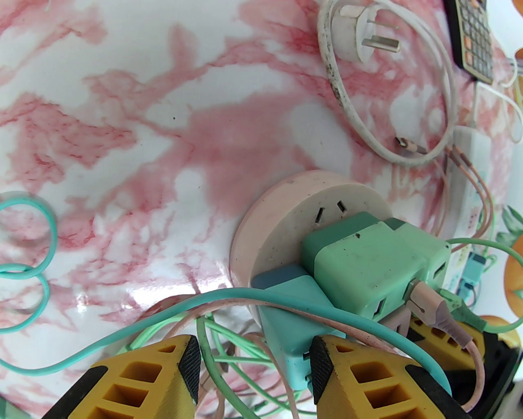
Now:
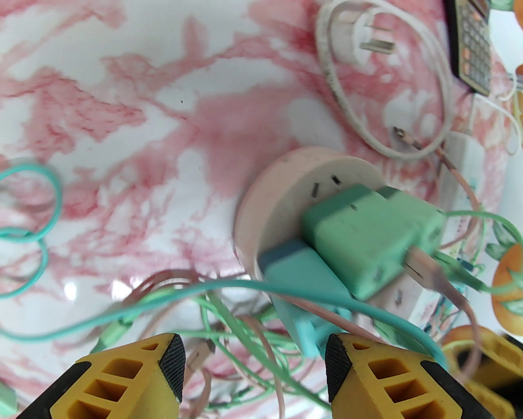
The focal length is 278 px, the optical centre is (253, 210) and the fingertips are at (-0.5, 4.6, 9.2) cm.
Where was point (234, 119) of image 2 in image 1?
[232, 132]
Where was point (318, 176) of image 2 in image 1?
[323, 200]
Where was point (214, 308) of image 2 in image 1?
[223, 330]
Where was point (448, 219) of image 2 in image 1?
[459, 218]
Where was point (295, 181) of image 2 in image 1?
[298, 203]
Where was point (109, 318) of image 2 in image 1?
[118, 345]
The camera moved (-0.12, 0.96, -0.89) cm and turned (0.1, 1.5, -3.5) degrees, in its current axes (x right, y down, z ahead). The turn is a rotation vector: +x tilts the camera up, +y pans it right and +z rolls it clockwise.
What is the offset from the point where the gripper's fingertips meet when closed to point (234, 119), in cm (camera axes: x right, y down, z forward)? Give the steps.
In image 1: (232, 132)
Lens distortion: small, but the point shifts too little to triangulate reliably
Depth ≈ 13.9 cm
Right of the camera ≈ -1.0 cm
Down from the camera ≈ -4.8 cm
From the fingertips = (right, down, depth) - fingertips = (-1.0, -4.8, 13.9) - (-0.5, 4.6, 9.2) = (-0.5, -9.4, 4.7) cm
Would closing now pinch that exact spot? no
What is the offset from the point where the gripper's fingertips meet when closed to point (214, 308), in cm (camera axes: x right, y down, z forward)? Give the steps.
In image 1: (223, 330)
Lens distortion: too large to triangulate
Depth ≈ 16.5 cm
Right of the camera ≈ -2.5 cm
Down from the camera ≈ 6.1 cm
From the fingertips = (right, down, depth) - fingertips = (-2.5, 6.1, 16.5) - (-0.5, 4.6, 9.2) = (-2.0, 1.5, 7.3) cm
Would closing now pinch that exact spot? no
